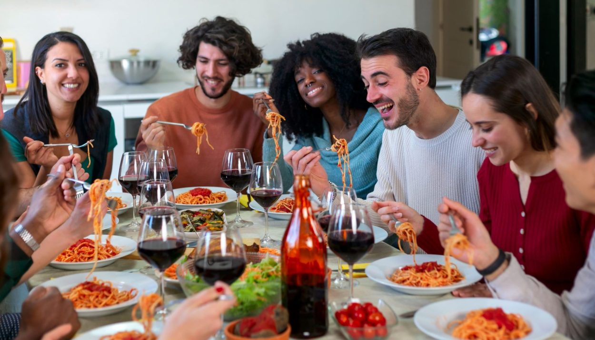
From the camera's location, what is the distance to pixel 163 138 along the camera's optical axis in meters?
3.10

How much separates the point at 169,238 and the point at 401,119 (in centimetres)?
131

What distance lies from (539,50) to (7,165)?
531 centimetres

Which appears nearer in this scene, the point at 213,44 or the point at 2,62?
the point at 2,62

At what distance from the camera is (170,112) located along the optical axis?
3.47 m

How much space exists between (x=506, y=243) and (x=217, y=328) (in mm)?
1095

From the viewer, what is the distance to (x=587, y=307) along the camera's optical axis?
4.61ft

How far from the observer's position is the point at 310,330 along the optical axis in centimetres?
129

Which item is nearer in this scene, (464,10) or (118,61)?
(118,61)

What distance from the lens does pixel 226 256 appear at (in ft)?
4.21

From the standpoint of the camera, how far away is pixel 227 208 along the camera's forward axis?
263 cm

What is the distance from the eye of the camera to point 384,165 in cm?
266

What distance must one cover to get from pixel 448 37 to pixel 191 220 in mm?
5547

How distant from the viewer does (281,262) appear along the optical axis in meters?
1.37

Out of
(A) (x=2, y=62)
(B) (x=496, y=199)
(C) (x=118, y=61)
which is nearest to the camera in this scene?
(B) (x=496, y=199)

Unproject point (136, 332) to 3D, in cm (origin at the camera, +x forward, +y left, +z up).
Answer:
(124, 33, -33)

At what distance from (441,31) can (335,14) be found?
2150mm

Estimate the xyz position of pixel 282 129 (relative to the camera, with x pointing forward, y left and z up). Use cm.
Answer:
(342, 9, 23)

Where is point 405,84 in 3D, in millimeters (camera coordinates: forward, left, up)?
(2461, -434, 342)

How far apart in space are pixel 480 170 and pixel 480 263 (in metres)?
0.69

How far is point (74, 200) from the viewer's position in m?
1.83

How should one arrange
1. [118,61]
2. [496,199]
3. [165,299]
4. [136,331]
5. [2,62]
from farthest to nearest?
[118,61], [2,62], [496,199], [165,299], [136,331]

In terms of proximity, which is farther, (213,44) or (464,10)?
(464,10)
